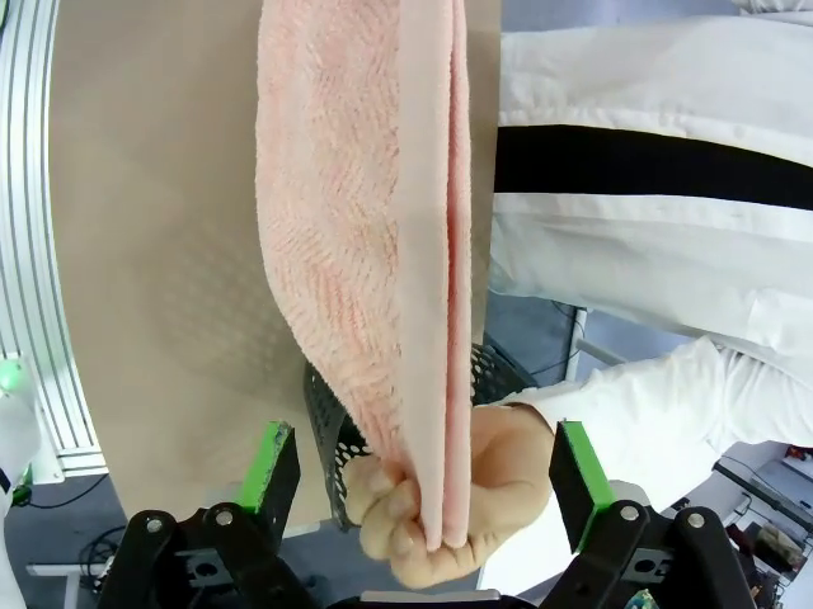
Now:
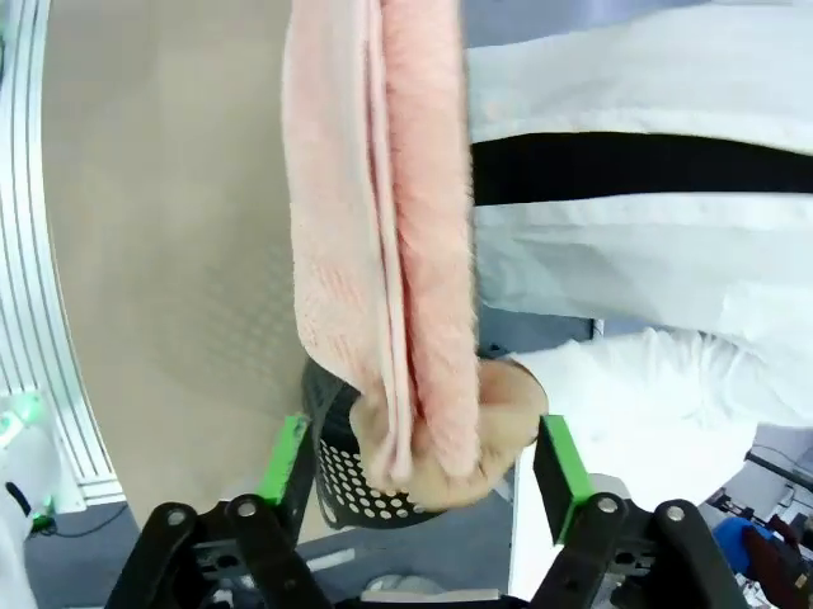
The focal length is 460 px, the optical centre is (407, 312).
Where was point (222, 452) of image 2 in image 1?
[215, 435]
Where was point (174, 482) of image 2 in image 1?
[162, 459]
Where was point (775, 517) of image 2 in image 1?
[733, 525]
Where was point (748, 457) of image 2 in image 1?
[716, 467]
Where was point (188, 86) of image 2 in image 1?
[212, 49]
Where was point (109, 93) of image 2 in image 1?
[125, 48]
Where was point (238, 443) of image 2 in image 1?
[231, 427]
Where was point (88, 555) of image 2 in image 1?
[54, 514]
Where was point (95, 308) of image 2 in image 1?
[91, 280]
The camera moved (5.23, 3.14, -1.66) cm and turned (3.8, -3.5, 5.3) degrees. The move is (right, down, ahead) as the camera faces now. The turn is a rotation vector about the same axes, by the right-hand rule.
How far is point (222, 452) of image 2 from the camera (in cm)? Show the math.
Match in image 1: (215, 435)
Lens distortion: too large to triangulate
Depth by eye: about 61.0 cm
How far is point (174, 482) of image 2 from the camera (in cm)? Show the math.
Match in image 1: (162, 459)
Lens distortion: too large to triangulate
Depth by eye: about 58.9 cm
